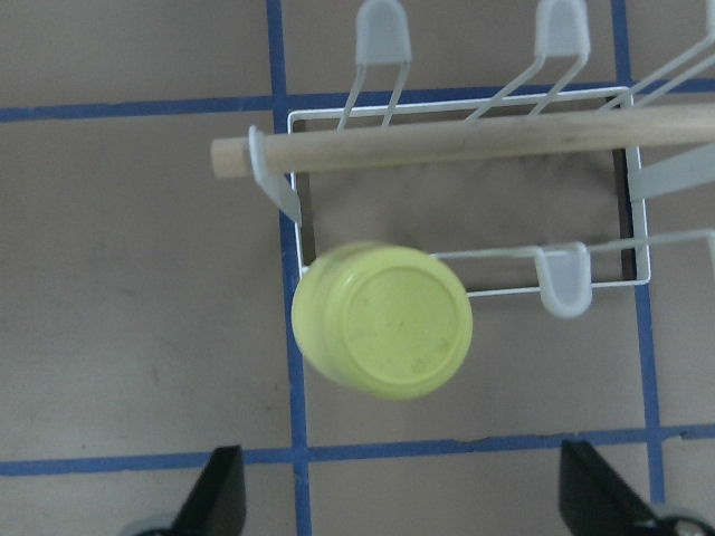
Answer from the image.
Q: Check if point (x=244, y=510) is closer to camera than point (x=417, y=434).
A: Yes.
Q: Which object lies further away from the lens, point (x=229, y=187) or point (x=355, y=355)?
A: Depth comparison of point (x=229, y=187) and point (x=355, y=355): the farther is point (x=229, y=187).
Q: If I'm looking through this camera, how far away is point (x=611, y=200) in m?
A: The camera sees point (x=611, y=200) at a depth of 0.351 m.
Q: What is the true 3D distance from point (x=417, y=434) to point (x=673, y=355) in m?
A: The straight-line distance between point (x=417, y=434) and point (x=673, y=355) is 0.181 m.
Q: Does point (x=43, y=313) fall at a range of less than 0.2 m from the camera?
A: No.
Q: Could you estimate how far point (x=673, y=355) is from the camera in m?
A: The camera sees point (x=673, y=355) at a depth of 0.351 m.
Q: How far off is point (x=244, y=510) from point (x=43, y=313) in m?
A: As the crow flies, point (x=43, y=313) to point (x=244, y=510) is 0.270 m.
